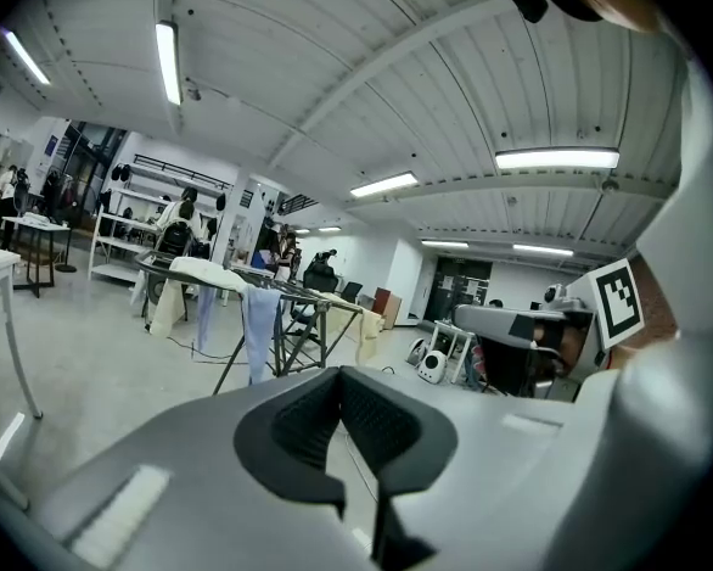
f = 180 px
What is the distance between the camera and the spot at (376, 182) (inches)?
95.0 inches
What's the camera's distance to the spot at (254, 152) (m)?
2.673 metres
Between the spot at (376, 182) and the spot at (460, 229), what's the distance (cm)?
280.5 centimetres
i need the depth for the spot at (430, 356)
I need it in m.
2.319 metres
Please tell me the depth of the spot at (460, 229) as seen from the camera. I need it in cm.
409.6 centimetres
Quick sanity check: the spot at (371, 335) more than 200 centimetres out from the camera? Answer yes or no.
no
